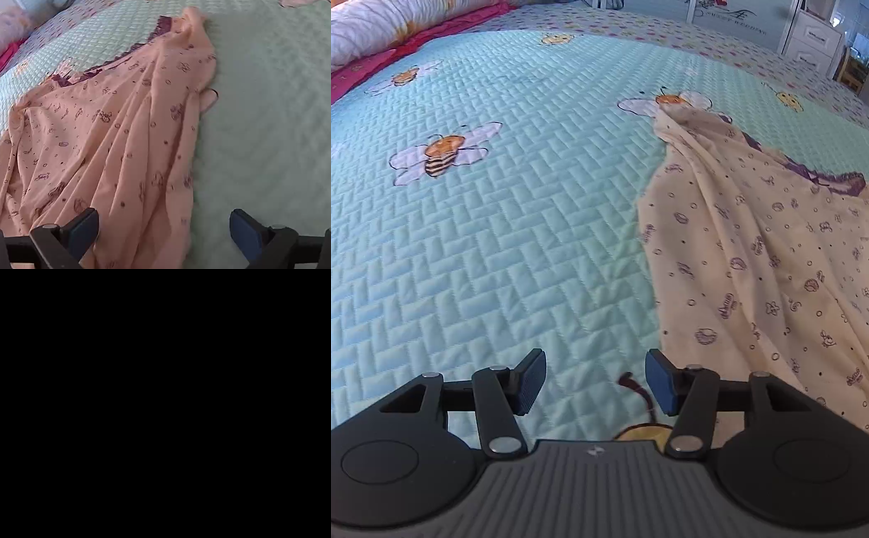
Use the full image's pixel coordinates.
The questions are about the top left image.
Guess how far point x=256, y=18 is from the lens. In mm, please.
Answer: Point x=256, y=18 sits about 329 millimetres away.
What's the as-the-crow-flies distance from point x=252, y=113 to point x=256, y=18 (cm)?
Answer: 19.1 centimetres or so.
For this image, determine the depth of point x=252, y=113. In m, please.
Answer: Somewhere near 0.215 metres.
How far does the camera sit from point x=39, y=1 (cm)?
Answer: 212.2 centimetres, roughly.
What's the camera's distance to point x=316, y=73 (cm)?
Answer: Around 21.1 centimetres.
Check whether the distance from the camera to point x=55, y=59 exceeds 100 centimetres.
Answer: no
